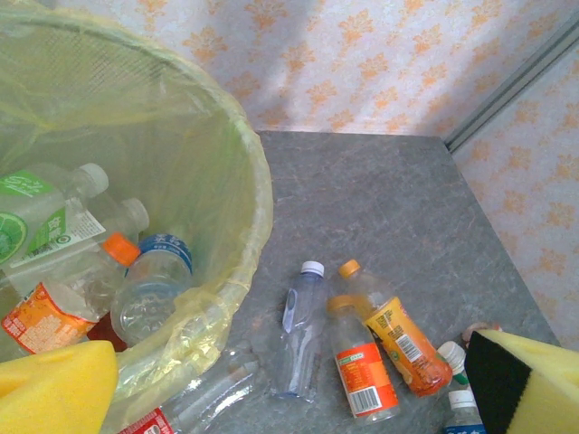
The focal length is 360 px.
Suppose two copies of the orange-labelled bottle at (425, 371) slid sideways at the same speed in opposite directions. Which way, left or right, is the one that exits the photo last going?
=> Left
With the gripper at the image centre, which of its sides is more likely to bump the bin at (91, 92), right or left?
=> Left
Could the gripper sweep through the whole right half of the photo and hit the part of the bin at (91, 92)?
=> No
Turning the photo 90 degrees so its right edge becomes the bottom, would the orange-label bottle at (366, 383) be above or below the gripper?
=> Below
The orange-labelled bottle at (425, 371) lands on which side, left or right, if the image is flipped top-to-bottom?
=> Right
